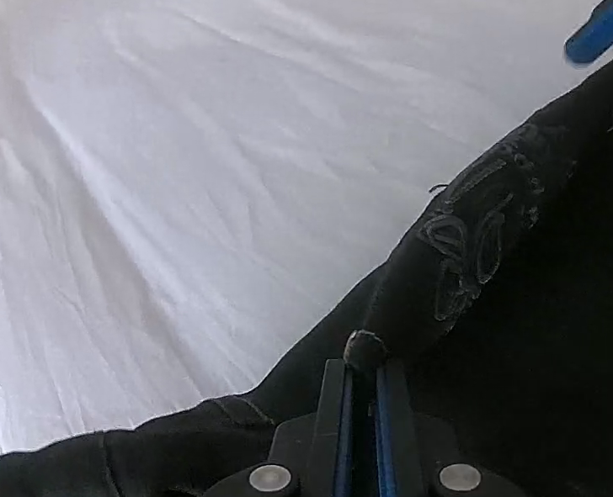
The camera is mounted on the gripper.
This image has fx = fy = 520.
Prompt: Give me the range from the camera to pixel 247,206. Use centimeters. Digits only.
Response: 35.1

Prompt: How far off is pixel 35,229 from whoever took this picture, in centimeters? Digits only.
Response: 38.8

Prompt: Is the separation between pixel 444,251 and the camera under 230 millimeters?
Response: Yes.

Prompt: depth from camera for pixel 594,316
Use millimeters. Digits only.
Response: 206

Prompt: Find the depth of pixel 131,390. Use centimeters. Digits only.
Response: 30.5

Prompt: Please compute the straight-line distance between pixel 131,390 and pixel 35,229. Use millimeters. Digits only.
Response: 172

